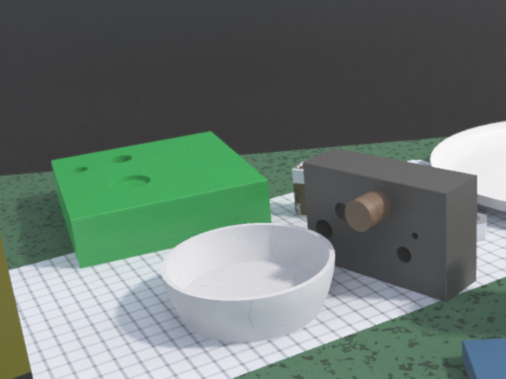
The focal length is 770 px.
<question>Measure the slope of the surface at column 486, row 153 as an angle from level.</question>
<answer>0 degrees</answer>
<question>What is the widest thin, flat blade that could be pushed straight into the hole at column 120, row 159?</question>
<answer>2.1 cm</answer>
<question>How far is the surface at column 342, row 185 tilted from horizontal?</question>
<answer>90 degrees</answer>
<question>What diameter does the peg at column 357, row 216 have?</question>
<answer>2.1 cm</answer>
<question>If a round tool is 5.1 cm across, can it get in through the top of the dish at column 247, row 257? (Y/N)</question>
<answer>Y</answer>
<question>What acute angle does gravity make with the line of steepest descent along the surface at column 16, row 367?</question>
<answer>0 degrees</answer>
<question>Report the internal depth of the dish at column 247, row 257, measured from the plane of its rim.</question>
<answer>2.5 cm</answer>
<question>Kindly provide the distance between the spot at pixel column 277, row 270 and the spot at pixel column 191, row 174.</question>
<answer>14.4 cm</answer>
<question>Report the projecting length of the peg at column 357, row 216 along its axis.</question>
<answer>2.1 cm</answer>
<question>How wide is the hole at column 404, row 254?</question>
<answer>1.1 cm</answer>
